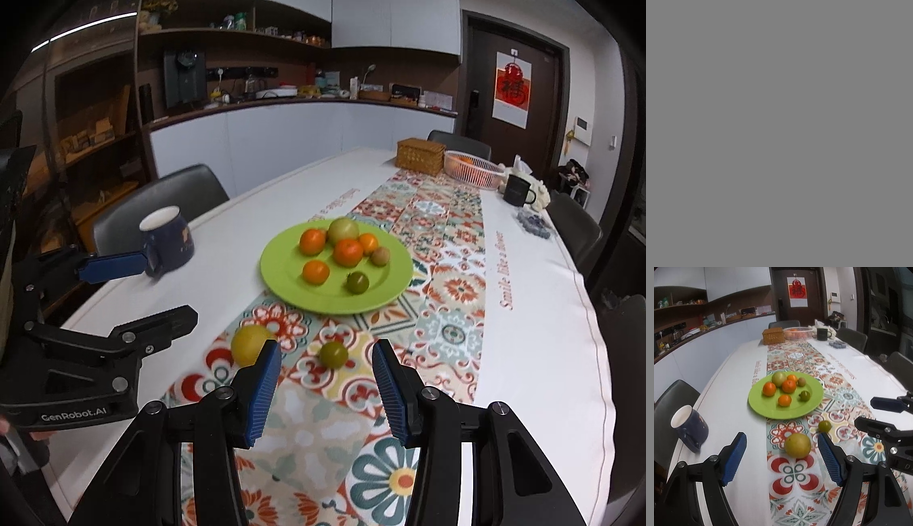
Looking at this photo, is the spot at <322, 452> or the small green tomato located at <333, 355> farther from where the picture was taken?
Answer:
The small green tomato located at <333, 355>
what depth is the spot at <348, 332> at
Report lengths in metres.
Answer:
0.283 m
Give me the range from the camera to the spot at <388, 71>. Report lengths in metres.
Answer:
1.536 m
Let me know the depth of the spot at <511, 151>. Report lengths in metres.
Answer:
1.540 m
